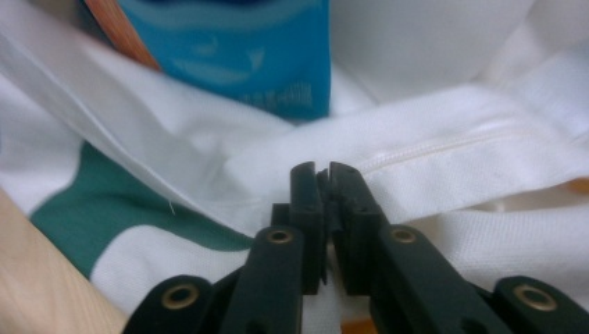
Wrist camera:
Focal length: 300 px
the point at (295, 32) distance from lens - 106mm
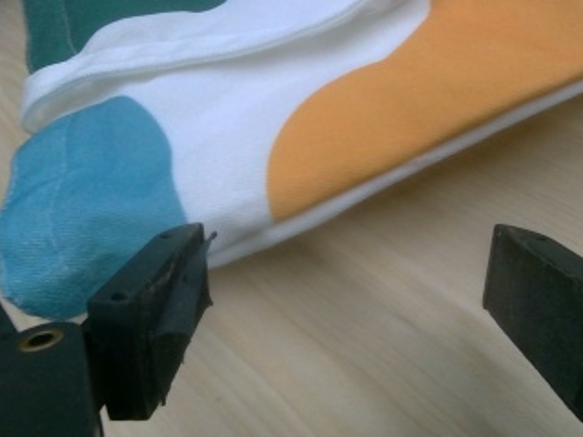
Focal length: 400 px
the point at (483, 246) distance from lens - 132mm
